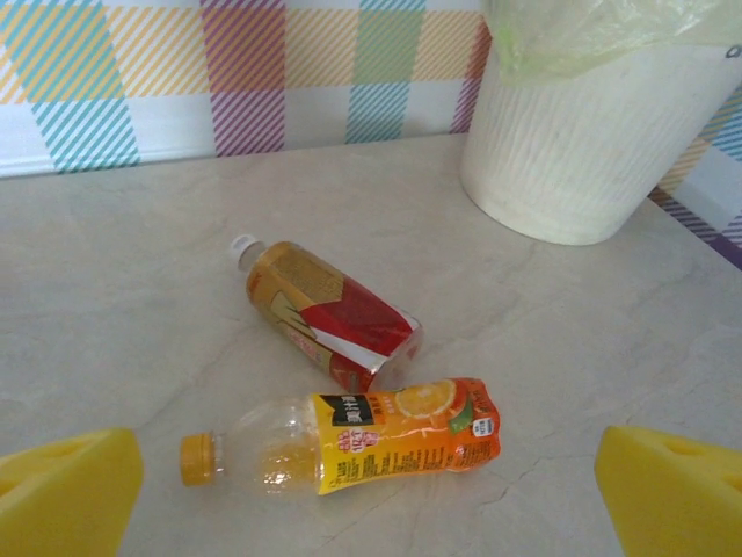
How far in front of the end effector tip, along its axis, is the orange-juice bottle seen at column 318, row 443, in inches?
I'd say 5.2 in.

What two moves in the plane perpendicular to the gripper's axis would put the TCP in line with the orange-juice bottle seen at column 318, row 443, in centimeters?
Go 2.8 cm left and 13.4 cm down.

